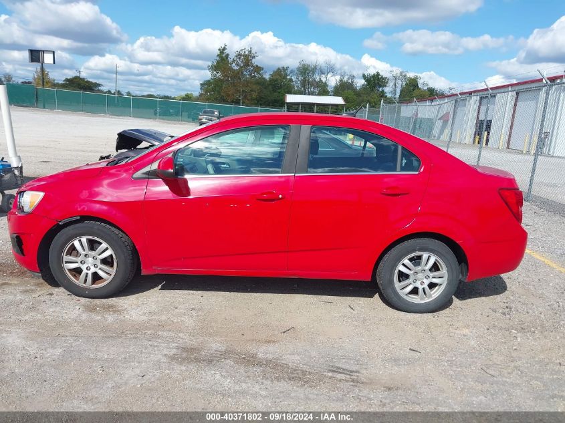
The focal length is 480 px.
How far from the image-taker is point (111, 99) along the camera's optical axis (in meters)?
48.5

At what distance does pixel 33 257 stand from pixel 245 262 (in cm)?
189

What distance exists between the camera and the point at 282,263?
416 centimetres

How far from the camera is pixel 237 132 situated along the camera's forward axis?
164 inches

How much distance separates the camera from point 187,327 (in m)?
3.88

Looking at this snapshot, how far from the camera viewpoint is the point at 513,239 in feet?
13.8

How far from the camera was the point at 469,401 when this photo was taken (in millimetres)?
3010

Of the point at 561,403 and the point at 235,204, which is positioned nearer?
the point at 561,403

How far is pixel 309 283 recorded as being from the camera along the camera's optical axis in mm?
4938

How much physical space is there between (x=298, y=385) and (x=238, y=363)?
1.61 ft

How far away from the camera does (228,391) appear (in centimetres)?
303

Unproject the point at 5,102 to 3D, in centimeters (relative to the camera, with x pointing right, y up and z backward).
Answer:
(-437, 172, -760)

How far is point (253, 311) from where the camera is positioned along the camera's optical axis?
4219mm

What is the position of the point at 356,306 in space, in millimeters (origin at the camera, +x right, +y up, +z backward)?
(679, -868, -4406)

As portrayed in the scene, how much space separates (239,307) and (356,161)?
1643mm

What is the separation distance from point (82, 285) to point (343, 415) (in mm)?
2614

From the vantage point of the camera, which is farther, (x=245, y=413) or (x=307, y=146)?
(x=307, y=146)

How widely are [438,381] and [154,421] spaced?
184 centimetres

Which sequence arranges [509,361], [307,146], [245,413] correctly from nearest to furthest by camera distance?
[245,413] → [509,361] → [307,146]

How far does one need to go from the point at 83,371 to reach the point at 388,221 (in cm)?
256

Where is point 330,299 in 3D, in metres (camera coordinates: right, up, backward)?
(0.45, -0.83, -4.54)

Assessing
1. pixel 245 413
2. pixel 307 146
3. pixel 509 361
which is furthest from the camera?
pixel 307 146
